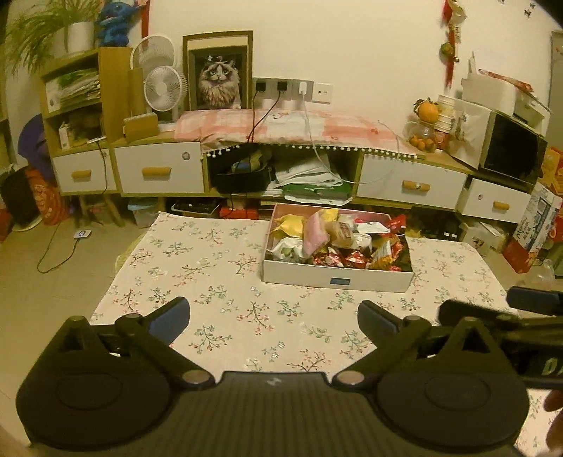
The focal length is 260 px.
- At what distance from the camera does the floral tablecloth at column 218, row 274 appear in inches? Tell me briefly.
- Looks like 16.7 inches.
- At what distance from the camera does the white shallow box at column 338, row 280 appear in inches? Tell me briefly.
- Looks like 15.9 inches.
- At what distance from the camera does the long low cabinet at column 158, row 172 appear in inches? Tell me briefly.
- Looks like 34.9 inches.
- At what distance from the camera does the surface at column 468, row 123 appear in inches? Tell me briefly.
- Looks like 30.9 inches.
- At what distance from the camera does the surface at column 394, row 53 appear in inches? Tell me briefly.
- Looks like 32.1 inches.
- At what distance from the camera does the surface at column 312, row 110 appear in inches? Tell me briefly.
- Looks like 38.9 inches.
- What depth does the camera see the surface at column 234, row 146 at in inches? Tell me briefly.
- About 32.6 inches from the camera.
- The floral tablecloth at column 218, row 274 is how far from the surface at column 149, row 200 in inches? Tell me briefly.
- 29.7 inches or so.
